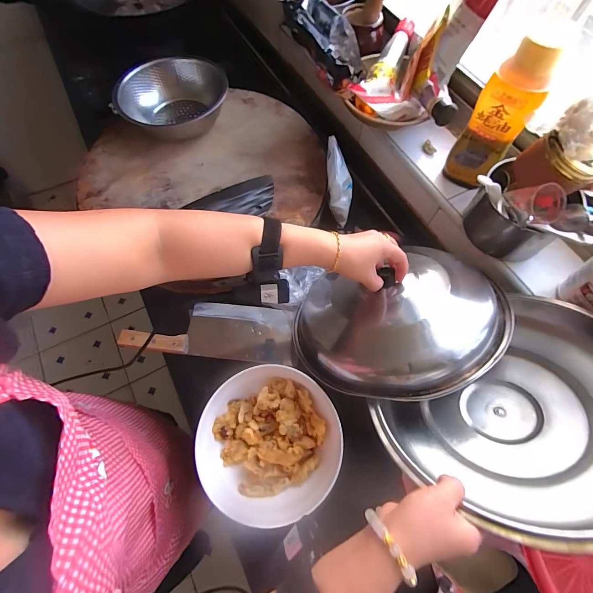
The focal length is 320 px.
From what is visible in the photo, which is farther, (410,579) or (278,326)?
(278,326)

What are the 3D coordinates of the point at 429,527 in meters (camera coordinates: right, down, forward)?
(0.119, 0.206, 0.288)

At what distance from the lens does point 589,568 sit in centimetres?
38.9

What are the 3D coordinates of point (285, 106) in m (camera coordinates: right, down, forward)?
(-0.024, -0.434, 0.739)

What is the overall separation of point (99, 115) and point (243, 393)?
0.86 metres

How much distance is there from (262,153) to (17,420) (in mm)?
609

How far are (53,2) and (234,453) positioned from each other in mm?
1070

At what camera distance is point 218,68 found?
27.19 inches

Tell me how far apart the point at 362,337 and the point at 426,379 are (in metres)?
0.10

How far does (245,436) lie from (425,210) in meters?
0.52

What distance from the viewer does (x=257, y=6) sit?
100.3cm

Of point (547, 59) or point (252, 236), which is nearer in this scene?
point (252, 236)

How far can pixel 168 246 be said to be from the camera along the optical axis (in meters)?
0.32

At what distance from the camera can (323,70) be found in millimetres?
506

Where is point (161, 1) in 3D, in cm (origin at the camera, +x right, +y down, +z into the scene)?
(-34.9, -76.5, 83.8)

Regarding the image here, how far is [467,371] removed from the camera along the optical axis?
406mm

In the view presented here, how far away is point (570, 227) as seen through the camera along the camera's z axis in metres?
0.41

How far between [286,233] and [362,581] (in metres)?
0.33

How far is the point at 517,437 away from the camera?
401 millimetres

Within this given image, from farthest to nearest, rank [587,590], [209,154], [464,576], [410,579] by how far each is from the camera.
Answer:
[209,154] → [464,576] → [587,590] → [410,579]

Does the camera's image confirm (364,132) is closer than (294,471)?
No

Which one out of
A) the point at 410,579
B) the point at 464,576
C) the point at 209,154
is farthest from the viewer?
the point at 209,154

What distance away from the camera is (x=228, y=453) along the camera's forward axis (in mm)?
486
